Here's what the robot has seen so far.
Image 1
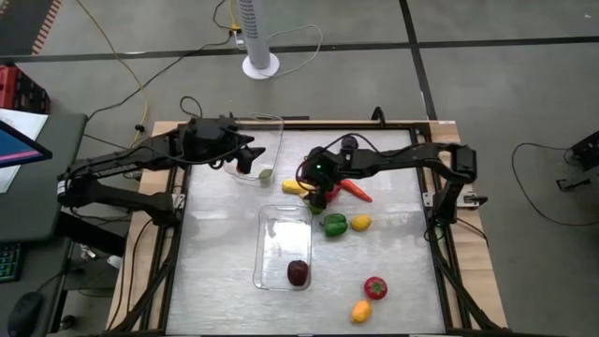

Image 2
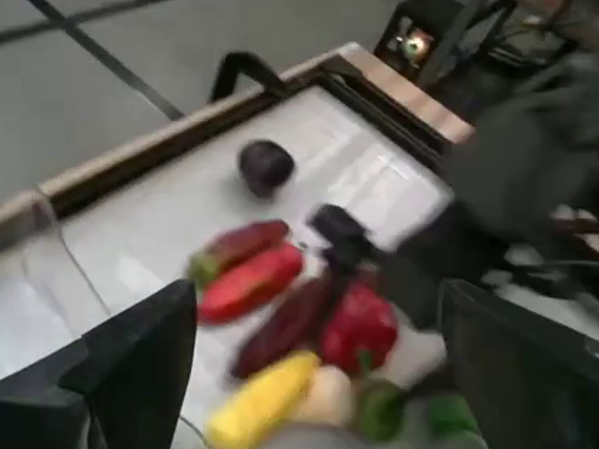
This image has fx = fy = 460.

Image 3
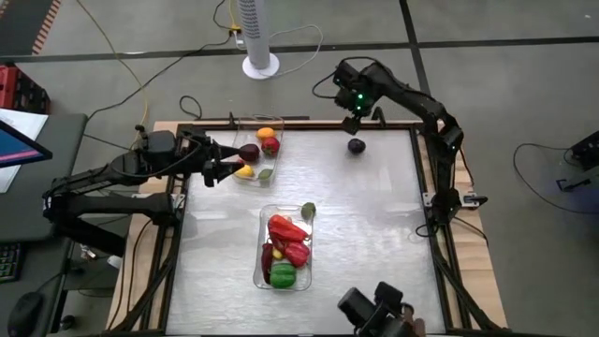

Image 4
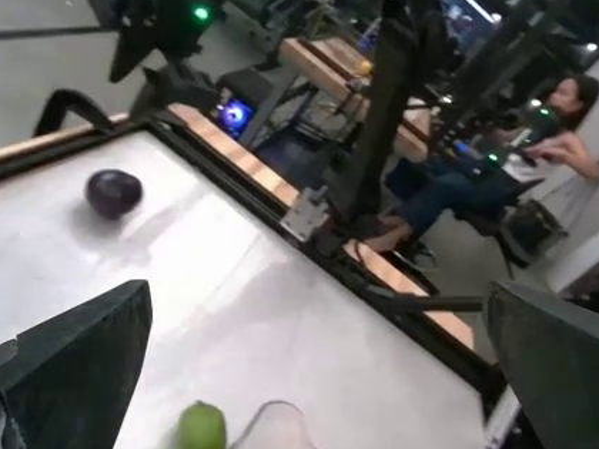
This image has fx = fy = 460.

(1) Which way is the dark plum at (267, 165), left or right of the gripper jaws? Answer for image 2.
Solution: Left.
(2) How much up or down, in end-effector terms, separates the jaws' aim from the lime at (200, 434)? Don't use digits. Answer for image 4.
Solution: Twenty-six centimetres down.
